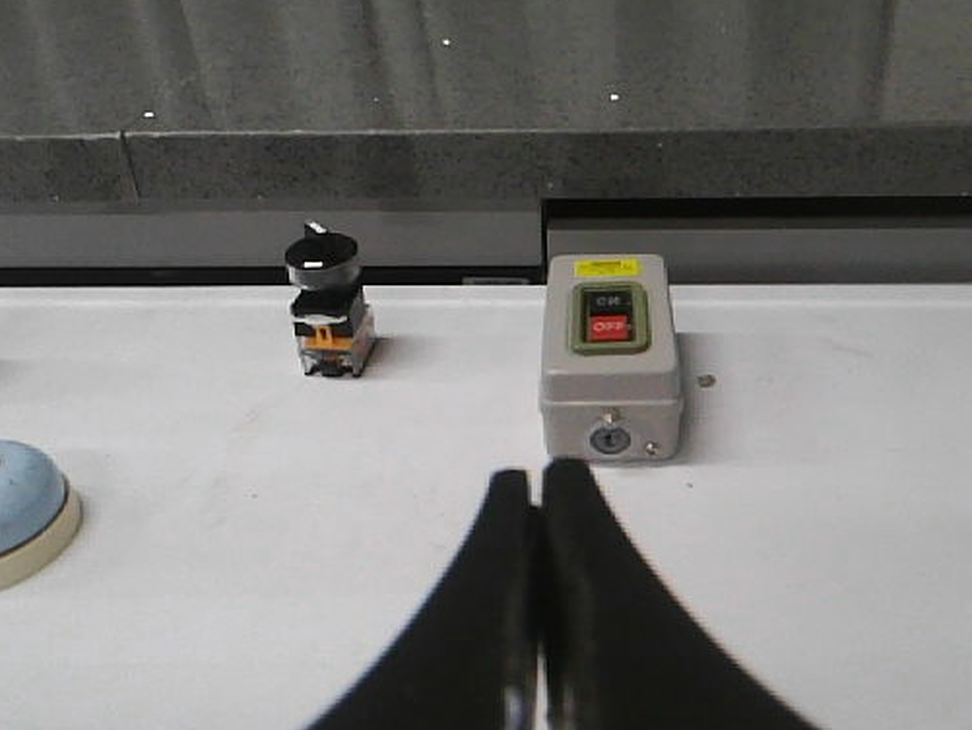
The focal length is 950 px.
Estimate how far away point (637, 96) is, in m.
0.529
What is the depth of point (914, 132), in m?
0.472
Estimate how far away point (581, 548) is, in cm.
9.0
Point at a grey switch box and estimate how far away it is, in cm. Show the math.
Position in the image: (612, 397)
Opposite edges: (542, 358), (678, 358)
Apparent size = 678 − 542 = 136 px
Actual size ≈ 5.6 cm
Depth = focal length × actual size ÷ apparent size = 950 × 5.6 ÷ 136 = 39.1 cm
